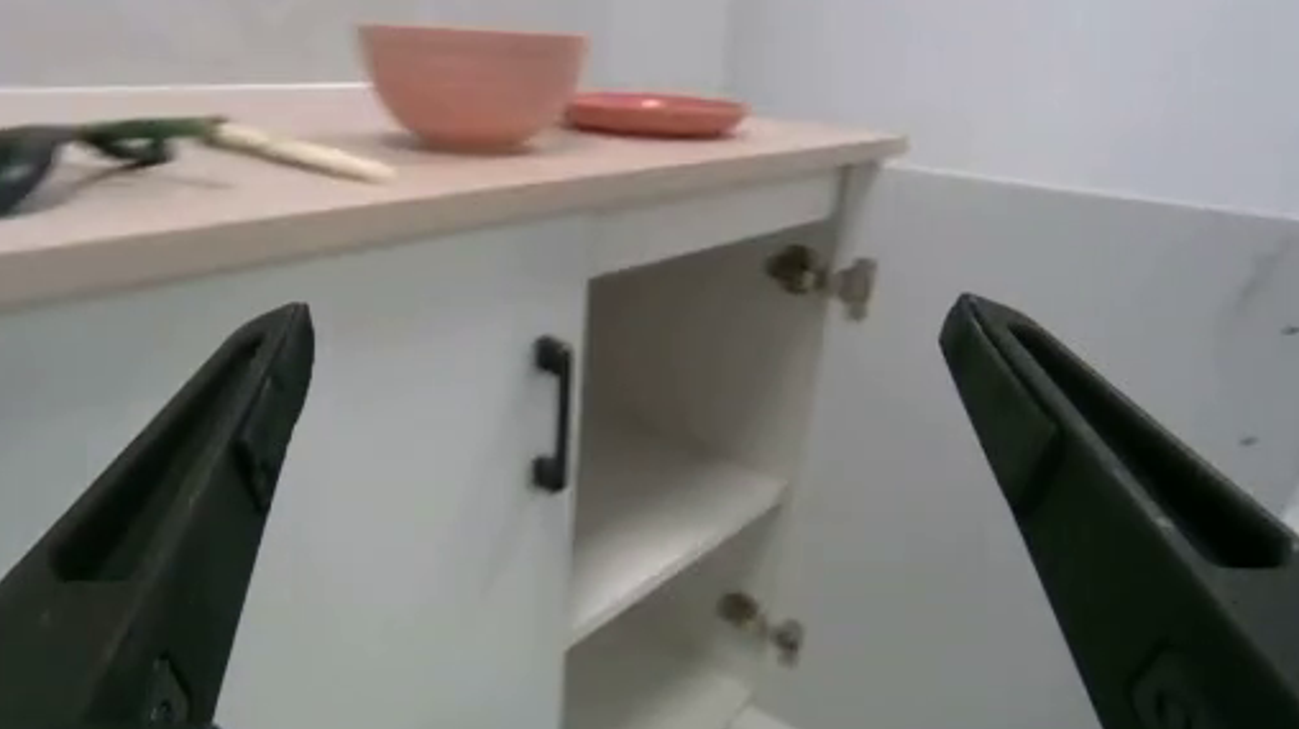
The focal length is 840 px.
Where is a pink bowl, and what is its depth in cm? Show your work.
Position in the image: (471, 85)
Edge pixels: (374, 85), (568, 94)
Apparent size = √((568 − 374)² + (94 − 85)²) = 194 px
Real size ≈ 12.0 cm
Depth = focal length × real size ÷ apparent size = 840 × 12.0 ÷ 194 = 52.0 cm
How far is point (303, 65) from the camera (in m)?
0.965
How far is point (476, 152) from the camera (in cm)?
53.4
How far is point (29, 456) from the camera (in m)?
0.313
